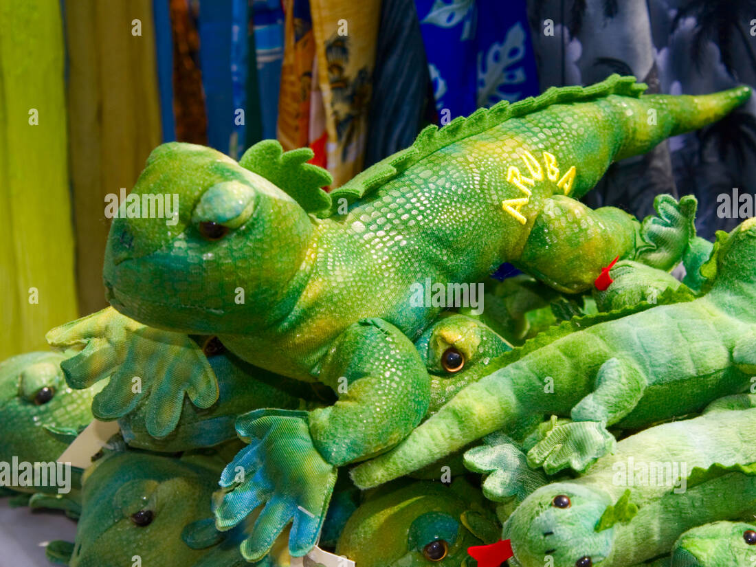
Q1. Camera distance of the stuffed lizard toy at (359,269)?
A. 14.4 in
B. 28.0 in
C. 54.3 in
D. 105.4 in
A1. B.

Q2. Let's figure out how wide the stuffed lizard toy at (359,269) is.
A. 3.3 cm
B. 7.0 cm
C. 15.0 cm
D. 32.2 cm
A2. C.

